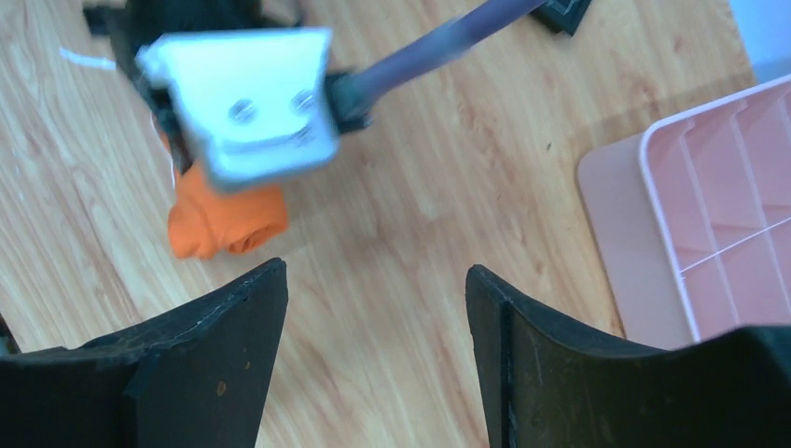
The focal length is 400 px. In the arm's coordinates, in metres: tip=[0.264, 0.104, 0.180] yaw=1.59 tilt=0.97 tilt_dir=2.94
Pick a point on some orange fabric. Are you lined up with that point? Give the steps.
Orange fabric: pixel (218, 223)
Where the gripper would land if lowered vertically: (320, 257)
Error right in the picture ≈ -0.066 m
Error up in the picture ≈ 0.022 m
Picture right, in the arm's axes = (cos(yaw), sin(yaw)) = (cos(1.59), sin(1.59)) = (-0.019, 1.000)
Picture up, in the arm's axes = (-sin(yaw), cos(yaw)) = (-1.000, -0.019)
Move = error right · picture right + error up · picture up = -0.066 · (-0.019, 1.000) + 0.022 · (-1.000, -0.019) = (-0.021, -0.066) m
Target = tip + move = (0.264, 0.104) + (-0.021, -0.066) = (0.243, 0.038) m
Length of the move = √((-0.021)² + (-0.066)²) = 0.069 m
Lined up (within 0.02 m)? 0.069 ≥ 0.02, so no
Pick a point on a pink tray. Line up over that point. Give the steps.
Pink tray: pixel (685, 187)
Where the gripper would land if lowered vertically: (320, 257)
Error right in the picture ≈ 0.344 m
Error up in the picture ≈ 0.062 m
Picture right, in the arm's axes = (cos(yaw), sin(yaw)) = (cos(1.59), sin(1.59)) = (-0.019, 1.000)
Picture up, in the arm's axes = (-sin(yaw), cos(yaw)) = (-1.000, -0.019)
Move = error right · picture right + error up · picture up = 0.344 · (-0.019, 1.000) + 0.062 · (-1.000, -0.019) = (-0.069, 0.343) m
Target = tip + move = (0.264, 0.104) + (-0.069, 0.343) = (0.195, 0.447) m
Length of the move = √((-0.069)² + 0.343²) = 0.350 m
Already lined up (within 0.02 m)? 0.350 ≥ 0.02, so no
